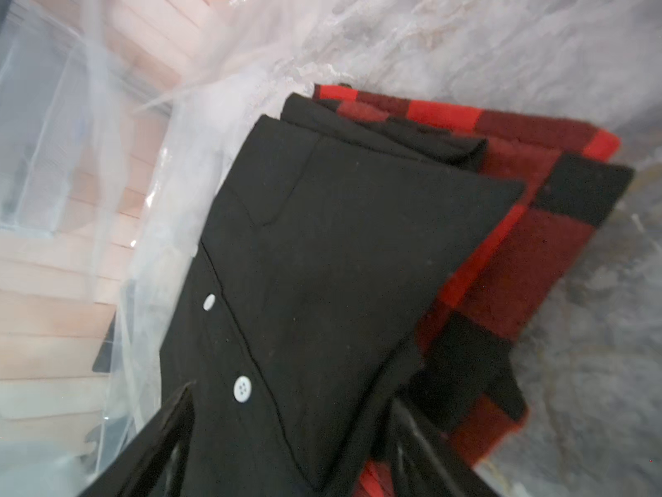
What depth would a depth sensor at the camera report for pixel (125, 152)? 544 mm
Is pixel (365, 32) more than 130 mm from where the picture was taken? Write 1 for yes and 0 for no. 1
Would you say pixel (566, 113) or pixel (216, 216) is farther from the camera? pixel (216, 216)
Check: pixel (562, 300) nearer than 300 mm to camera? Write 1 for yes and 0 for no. 1
